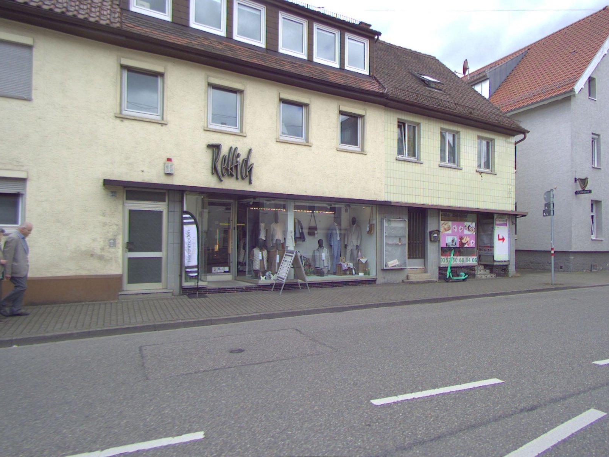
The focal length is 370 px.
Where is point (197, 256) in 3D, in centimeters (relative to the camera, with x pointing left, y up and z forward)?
(294, -74, 1046)

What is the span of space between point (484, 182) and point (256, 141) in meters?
9.52

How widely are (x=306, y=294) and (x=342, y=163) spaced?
4346mm

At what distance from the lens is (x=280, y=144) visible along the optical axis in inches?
422

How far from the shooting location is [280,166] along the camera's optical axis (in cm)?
1070

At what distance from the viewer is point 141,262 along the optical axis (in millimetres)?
9215

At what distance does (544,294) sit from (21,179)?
41.9 ft

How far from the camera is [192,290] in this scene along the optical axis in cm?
939

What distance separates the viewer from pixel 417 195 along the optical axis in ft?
42.9

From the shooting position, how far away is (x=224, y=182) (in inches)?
373

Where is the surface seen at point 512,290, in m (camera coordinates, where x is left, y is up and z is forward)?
(-6.18, -1.76, 10.87)

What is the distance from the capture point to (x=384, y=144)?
40.6ft

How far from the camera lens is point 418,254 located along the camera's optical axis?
13.3m

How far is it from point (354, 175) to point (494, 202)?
6918 mm

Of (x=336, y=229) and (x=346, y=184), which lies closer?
(x=346, y=184)

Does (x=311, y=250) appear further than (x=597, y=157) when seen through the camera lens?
No

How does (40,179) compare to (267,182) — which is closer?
(40,179)

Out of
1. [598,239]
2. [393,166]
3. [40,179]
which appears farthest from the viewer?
[598,239]

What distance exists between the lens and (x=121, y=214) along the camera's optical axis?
29.5 feet

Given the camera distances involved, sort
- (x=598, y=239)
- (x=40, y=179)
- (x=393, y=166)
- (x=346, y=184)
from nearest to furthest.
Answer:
(x=40, y=179) → (x=346, y=184) → (x=393, y=166) → (x=598, y=239)

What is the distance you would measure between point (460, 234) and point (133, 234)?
1111 centimetres

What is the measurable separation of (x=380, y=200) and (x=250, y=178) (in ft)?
14.6

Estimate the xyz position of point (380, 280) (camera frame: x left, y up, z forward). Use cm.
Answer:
(-238, -157, 1166)
